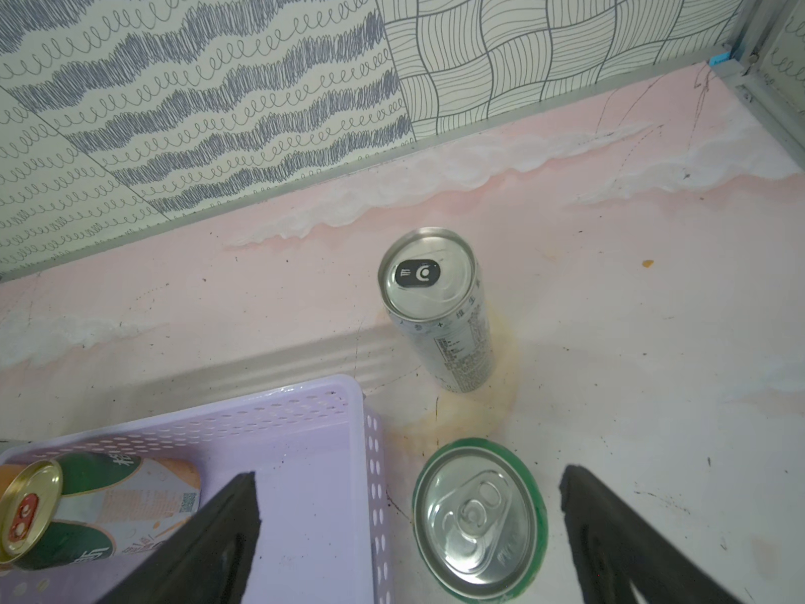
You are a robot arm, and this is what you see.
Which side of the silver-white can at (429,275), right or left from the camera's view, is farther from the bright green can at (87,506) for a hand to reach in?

right

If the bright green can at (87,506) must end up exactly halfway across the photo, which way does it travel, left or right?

right

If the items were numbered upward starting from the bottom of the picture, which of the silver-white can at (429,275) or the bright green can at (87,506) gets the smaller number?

the bright green can

